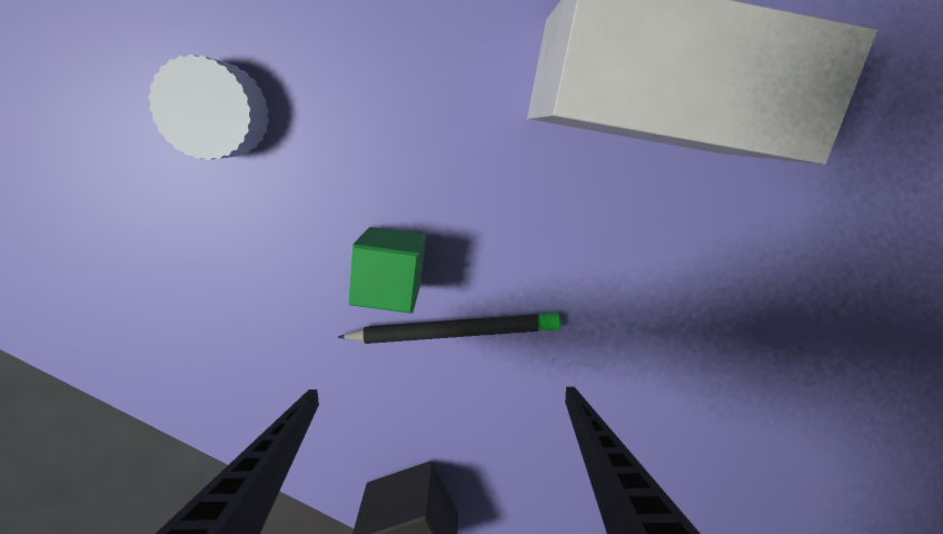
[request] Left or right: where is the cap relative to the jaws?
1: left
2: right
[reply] 1
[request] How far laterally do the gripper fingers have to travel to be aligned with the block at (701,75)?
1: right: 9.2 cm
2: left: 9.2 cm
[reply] 1
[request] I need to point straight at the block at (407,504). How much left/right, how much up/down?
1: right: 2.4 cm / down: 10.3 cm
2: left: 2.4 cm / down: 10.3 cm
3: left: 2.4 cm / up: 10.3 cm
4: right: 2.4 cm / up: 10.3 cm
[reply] 2
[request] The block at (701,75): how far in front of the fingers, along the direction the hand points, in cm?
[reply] 0.9 cm
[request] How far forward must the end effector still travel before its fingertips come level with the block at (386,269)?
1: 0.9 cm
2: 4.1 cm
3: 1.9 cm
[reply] 2
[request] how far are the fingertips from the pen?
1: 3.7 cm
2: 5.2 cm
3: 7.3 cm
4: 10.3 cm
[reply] 3
